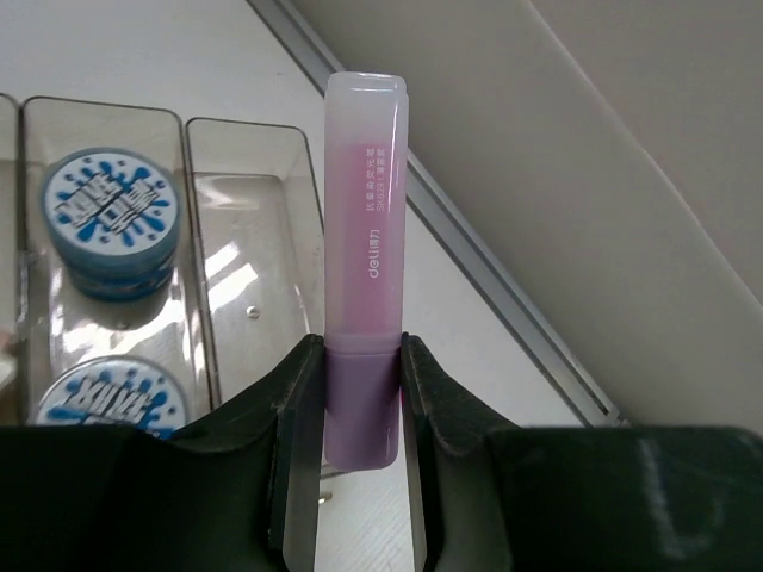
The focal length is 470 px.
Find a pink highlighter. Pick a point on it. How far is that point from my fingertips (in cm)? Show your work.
Where the fingertips would meet: at (366, 343), depth ≈ 14.9 cm
Pink highlighter: at (364, 238), depth ≈ 12.6 cm
Forward = object depth − fingertip depth = 12.6 − 14.9 = -2.3 cm
Right of the fingertips ≈ 0.0 cm
Down from the fingertips ≈ -3.1 cm
Straight-line distance = √(forward² + right² + down²) = √((-2.3)² + 0.0² + (-3.1)²) = 3.9 cm
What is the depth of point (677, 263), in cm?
35.9
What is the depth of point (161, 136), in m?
0.269
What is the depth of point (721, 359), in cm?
37.7
